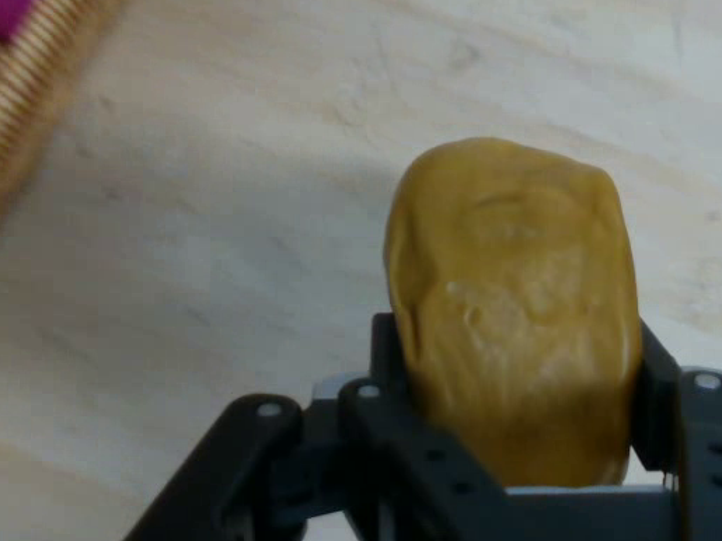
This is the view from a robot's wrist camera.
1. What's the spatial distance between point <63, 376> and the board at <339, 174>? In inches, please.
The distance is about 4.4 inches.
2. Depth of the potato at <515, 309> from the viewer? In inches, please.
That's 6.1 inches.
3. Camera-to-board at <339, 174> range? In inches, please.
I'd say 10.9 inches.
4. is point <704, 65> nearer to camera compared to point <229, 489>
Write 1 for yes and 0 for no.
0
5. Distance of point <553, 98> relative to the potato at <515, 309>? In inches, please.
Just about 5.5 inches.
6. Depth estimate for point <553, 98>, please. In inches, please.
Its depth is about 10.8 inches.
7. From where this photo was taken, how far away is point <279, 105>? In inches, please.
I'd say 11.0 inches.
